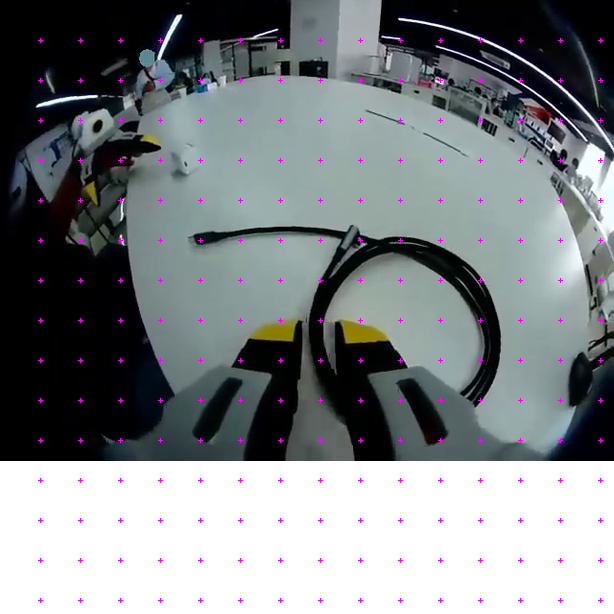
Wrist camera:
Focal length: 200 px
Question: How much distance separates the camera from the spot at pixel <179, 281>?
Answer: about 14.1cm

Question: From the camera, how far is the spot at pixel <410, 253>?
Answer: about 16.3cm

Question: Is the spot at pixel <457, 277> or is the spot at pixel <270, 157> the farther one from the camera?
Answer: the spot at pixel <270, 157>

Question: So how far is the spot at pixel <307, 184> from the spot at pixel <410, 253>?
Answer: about 13.5cm

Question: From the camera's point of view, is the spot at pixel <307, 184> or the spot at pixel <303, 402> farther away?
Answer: the spot at pixel <307, 184>

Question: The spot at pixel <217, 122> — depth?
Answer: about 42.4cm

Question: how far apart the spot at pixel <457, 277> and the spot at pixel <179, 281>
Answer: about 24.0cm

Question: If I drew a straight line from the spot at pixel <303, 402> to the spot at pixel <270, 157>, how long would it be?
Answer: about 28.8cm

